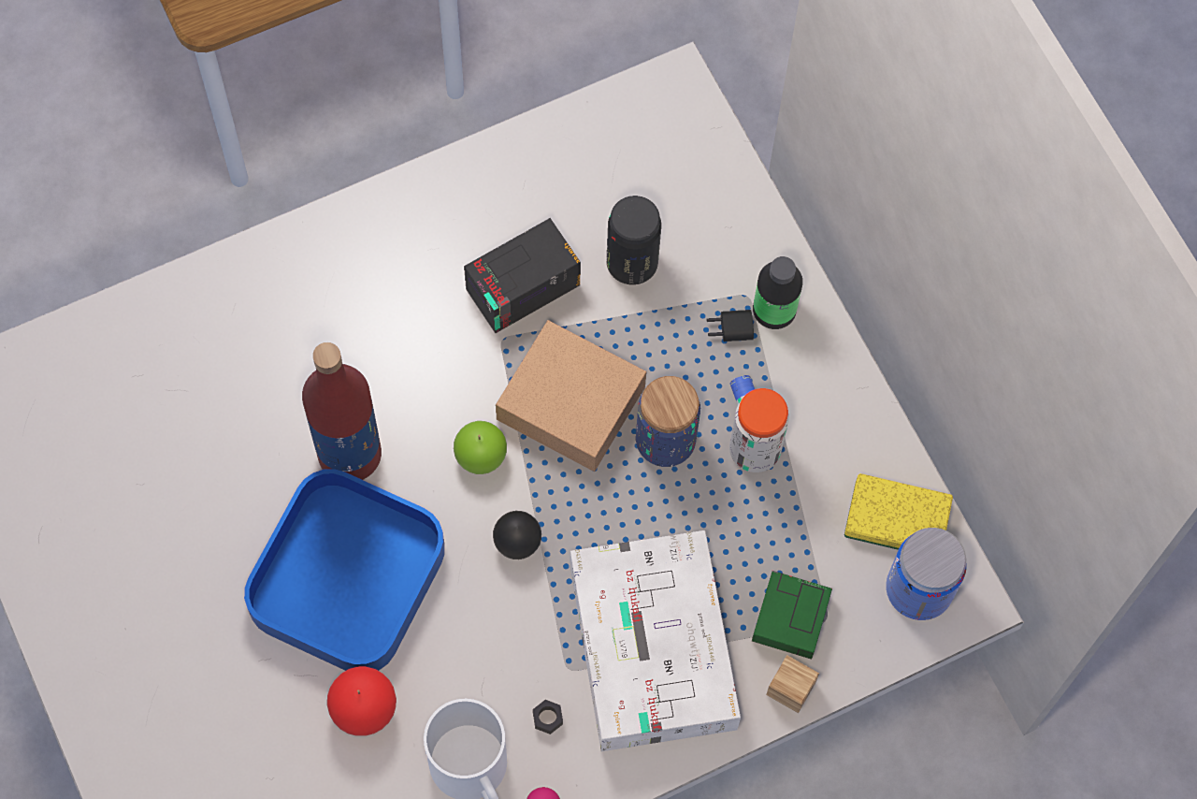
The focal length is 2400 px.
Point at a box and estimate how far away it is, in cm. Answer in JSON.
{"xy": [791, 615], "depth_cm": 274.9}
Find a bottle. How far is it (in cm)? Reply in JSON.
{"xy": [777, 294], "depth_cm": 282.8}
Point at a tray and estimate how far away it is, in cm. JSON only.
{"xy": [345, 571], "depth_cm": 278.9}
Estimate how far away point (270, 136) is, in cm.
390.0
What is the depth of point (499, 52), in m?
3.963
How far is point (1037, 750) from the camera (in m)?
3.546
